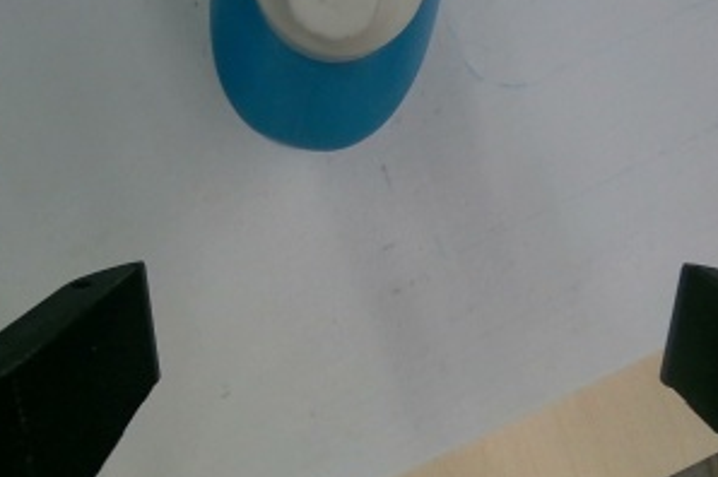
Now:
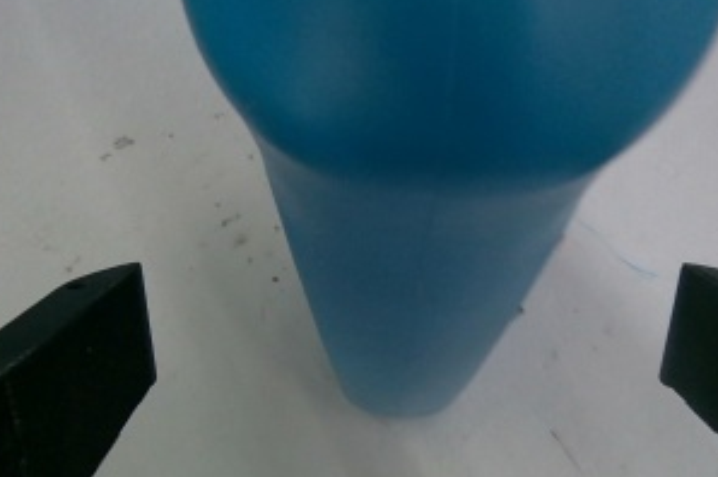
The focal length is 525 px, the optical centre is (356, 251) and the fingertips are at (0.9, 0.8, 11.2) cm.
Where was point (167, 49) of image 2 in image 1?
out of view
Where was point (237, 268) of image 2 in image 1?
[185, 9]
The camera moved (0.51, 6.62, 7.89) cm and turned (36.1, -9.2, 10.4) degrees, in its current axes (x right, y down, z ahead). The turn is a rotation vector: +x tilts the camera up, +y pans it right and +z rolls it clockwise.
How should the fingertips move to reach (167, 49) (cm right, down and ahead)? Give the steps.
In image 1: out of view, so can't triangulate
Depth by eye ≈ 24.9 cm
Right of the camera ≈ -9.1 cm
Down from the camera ≈ -9.7 cm
From the fingertips = (right, down, depth) - fingertips = (-9.1, -9.7, 24.9) - (0.9, 0.8, 11.2) = (-10.0, -10.5, 13.7) cm
Between the fingers? no
